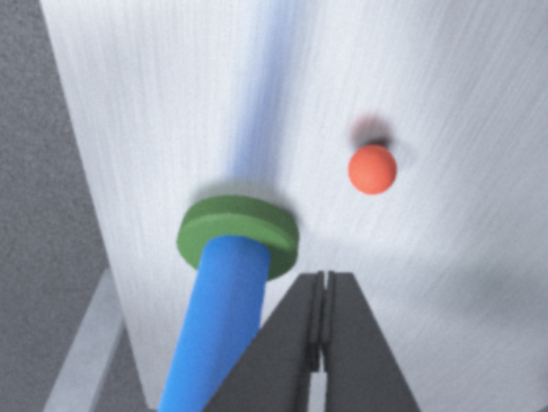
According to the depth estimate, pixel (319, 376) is 0.579 m from the camera.
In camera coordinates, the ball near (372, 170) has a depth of 0.260 m.
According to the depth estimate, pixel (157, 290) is 0.446 m from the camera.
